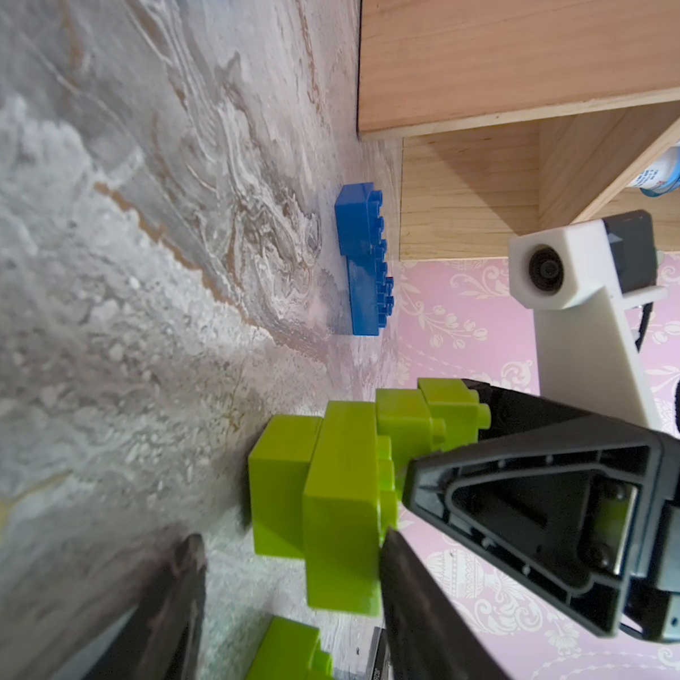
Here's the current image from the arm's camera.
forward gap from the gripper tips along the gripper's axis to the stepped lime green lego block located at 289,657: 0.01 meters
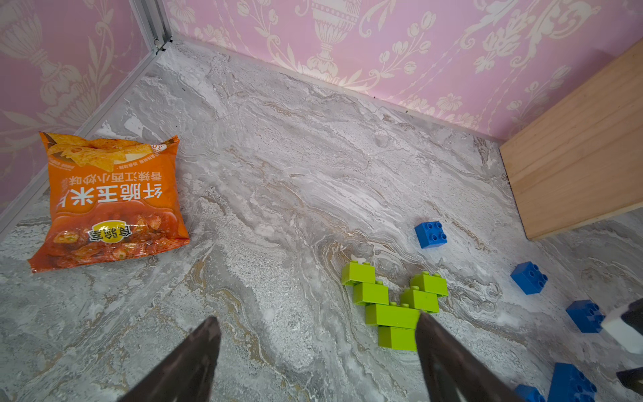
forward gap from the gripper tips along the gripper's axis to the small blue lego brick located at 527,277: 0.18 meters
